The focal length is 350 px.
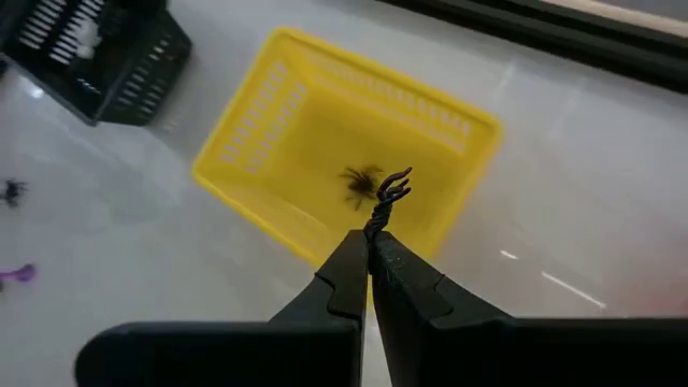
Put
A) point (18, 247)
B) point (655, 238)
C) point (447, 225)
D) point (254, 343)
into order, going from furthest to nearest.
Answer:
point (18, 247), point (655, 238), point (447, 225), point (254, 343)

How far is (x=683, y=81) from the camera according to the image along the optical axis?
19.8 cm

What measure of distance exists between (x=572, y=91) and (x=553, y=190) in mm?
65

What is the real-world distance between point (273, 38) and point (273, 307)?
182 mm

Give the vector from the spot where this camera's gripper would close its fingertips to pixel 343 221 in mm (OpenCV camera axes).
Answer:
(-9, 2, 133)

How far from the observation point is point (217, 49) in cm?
30.5

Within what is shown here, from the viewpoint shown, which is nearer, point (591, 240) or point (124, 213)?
point (591, 240)

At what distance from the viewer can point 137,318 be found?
0.283 m

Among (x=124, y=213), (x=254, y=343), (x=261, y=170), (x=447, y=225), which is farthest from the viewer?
(x=124, y=213)

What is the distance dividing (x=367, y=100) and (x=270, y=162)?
85mm

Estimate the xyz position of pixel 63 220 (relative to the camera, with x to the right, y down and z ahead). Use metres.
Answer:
(-0.260, 0.027, 0.325)

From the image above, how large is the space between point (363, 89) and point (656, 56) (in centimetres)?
16.9

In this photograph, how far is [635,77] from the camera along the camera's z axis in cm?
20.9

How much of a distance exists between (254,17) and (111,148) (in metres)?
0.179

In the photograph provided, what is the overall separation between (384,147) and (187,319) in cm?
19.9

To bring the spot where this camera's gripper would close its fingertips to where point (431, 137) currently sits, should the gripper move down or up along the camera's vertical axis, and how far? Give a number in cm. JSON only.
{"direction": "up", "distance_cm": 5.5}

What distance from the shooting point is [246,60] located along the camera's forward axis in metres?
0.294

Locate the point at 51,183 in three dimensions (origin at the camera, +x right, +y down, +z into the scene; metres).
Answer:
(-0.283, -0.009, 0.338)

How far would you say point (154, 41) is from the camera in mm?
265

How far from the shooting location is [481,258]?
0.217 metres

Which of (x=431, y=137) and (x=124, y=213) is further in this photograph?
(x=124, y=213)

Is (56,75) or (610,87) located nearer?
(610,87)

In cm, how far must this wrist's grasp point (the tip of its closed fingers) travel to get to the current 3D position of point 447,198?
12.9

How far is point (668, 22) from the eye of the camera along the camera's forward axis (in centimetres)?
20.8

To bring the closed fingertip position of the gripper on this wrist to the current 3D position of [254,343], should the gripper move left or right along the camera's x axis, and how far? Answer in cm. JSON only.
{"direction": "left", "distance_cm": 1.9}

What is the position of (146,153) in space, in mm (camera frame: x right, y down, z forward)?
(-172, -35, 309)

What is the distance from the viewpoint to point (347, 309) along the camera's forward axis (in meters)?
0.062
